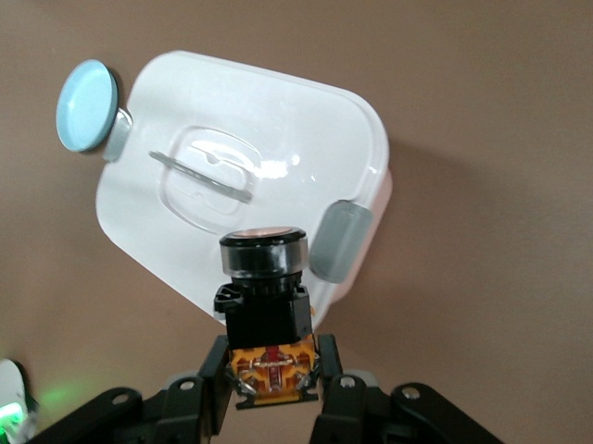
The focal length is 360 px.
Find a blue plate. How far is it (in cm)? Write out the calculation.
Position in the image: (87, 102)
Edges: (87, 60), (87, 149)
Size in the image = 149 - 60 = 89 px
Real size: about 18.4 cm
Distance = focal length * real size / size in the image = 360 * 18.4 / 89 = 74.4 cm
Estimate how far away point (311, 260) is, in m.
0.29
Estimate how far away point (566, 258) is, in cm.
34.1
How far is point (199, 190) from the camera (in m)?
0.36
